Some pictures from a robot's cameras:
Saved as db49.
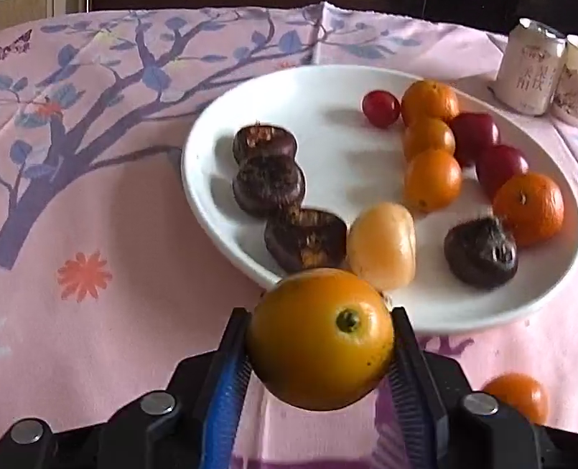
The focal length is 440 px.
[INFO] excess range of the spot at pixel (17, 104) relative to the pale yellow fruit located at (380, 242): 14.2 centimeters
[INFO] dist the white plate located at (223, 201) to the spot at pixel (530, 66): 32.6 centimeters
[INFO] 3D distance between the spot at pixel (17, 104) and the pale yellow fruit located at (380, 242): 34.9 centimeters
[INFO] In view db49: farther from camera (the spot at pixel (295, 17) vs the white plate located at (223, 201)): The spot at pixel (295, 17)
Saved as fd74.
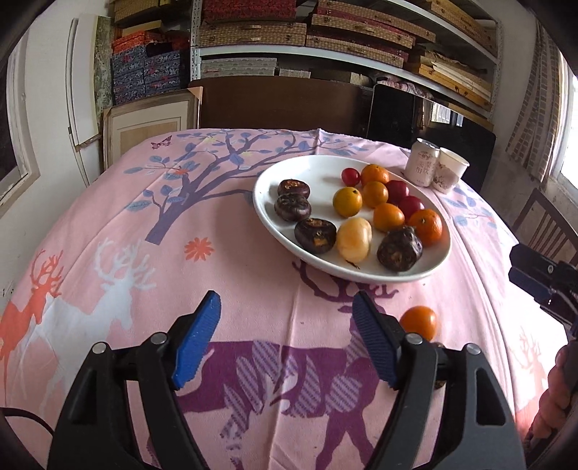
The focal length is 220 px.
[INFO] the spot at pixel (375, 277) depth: 16.3 centimeters
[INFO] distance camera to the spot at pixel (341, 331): 16.7 centimeters
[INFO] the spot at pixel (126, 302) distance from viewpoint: 16.0 centimeters
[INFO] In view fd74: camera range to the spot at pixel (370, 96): 90.4 centimeters
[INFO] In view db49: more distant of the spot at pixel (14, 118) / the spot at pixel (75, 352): The spot at pixel (14, 118)
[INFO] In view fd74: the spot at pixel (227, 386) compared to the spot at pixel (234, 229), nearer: The spot at pixel (227, 386)
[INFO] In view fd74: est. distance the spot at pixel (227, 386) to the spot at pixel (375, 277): 13.8 centimeters
